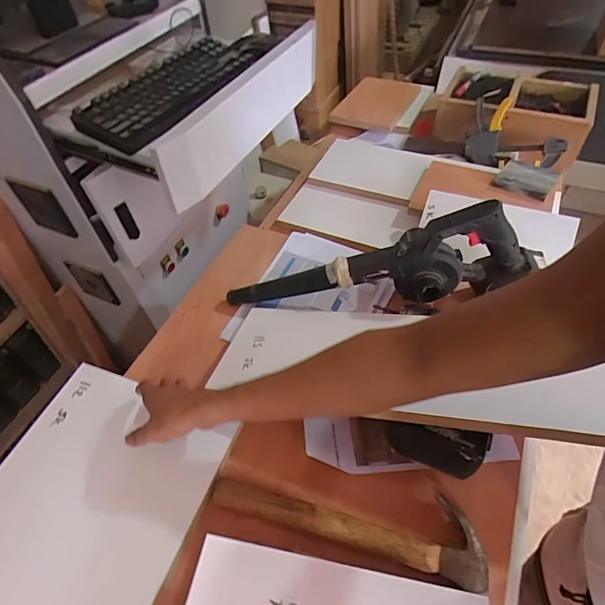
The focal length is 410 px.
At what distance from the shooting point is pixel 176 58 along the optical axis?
74.0 centimetres

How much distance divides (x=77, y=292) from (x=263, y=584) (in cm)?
98.5

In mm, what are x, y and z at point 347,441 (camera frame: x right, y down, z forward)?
(64, 197, 577)

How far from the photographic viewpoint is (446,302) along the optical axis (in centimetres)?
71.7

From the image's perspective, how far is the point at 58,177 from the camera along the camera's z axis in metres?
0.733

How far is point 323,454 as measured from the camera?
54.9 centimetres

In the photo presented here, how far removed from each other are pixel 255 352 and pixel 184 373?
14.9 centimetres

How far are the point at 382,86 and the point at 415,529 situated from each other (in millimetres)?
1182

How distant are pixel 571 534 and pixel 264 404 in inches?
18.04

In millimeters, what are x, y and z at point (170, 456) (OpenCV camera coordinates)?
(-178, 208, 550)

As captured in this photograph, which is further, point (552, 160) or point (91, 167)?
point (552, 160)

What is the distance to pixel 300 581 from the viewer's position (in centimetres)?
40.3

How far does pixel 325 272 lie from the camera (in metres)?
0.657

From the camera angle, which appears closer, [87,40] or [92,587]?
[92,587]

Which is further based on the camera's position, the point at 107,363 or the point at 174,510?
the point at 107,363

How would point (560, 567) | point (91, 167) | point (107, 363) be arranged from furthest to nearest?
point (107, 363) > point (91, 167) > point (560, 567)

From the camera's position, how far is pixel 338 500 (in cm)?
52.2

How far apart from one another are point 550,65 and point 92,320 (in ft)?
5.990

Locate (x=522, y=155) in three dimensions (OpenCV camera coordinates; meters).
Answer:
(0.499, -0.333, 0.925)

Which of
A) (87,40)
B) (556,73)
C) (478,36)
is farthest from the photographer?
(478,36)

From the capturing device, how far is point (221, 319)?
70.1 cm

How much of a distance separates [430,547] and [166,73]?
2.654ft

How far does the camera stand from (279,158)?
5.745 ft
